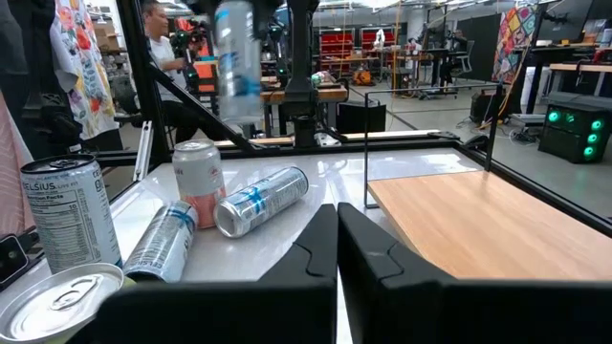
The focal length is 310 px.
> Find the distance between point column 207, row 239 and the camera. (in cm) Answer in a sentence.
From where the picture was taken, point column 207, row 239 is about 43.9 cm away.
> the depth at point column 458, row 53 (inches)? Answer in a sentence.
Point column 458, row 53 sits 143.7 in from the camera.
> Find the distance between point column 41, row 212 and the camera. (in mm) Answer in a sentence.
Measured from the camera, point column 41, row 212 is 277 mm away.
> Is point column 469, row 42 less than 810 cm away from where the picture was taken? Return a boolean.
true
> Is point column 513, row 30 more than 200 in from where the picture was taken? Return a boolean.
false
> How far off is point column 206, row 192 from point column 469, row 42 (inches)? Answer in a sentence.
Between point column 469, row 42 and point column 206, row 192, the distance is 159.4 in.
